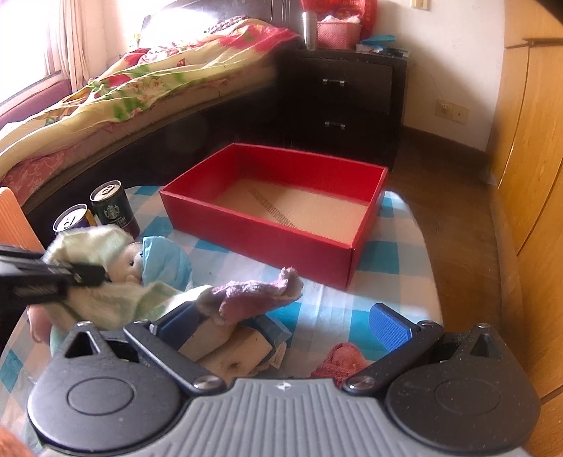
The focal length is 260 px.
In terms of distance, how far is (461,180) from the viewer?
0.98 metres

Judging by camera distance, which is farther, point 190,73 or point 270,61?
point 270,61

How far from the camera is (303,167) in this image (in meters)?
0.42

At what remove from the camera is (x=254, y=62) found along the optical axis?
82.7 cm

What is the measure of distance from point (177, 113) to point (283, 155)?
0.48m

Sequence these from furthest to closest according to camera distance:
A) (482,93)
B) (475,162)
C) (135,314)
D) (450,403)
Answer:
(475,162) → (482,93) → (135,314) → (450,403)

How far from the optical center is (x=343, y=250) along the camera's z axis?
0.25 metres

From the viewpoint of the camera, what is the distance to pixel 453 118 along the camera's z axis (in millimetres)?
1010

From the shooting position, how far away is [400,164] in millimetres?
1072

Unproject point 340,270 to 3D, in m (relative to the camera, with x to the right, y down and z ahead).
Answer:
(0.059, 0.028, 0.269)

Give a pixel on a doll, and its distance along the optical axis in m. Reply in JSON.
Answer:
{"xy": [132, 262], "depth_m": 0.270}

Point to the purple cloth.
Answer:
(253, 294)

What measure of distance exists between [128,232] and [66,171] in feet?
1.08

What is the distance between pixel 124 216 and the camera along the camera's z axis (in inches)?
13.38

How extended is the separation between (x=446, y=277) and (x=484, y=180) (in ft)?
2.42

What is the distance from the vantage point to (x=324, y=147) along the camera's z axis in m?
1.12

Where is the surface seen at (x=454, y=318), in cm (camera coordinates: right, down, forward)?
(42.0, 18.4, 53.0)

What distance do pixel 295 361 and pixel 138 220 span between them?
360 mm

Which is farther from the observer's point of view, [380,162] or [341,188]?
[380,162]
